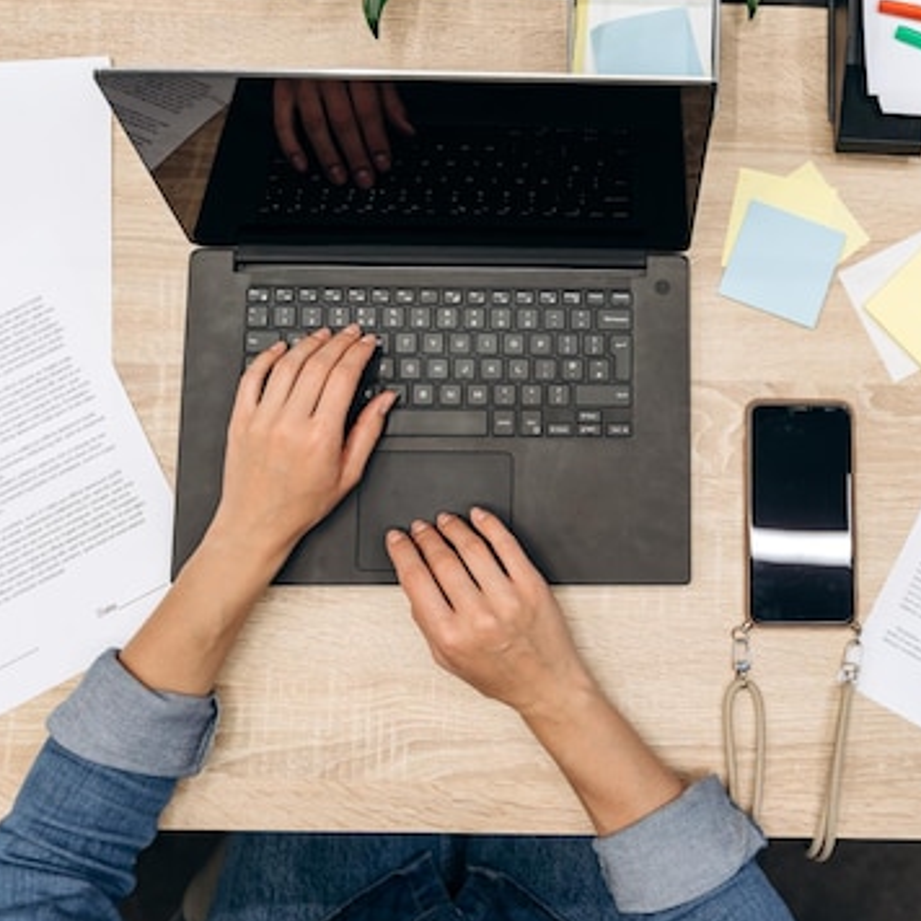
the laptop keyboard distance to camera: 101 cm
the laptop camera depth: 102 cm
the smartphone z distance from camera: 101 cm
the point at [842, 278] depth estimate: 103 cm
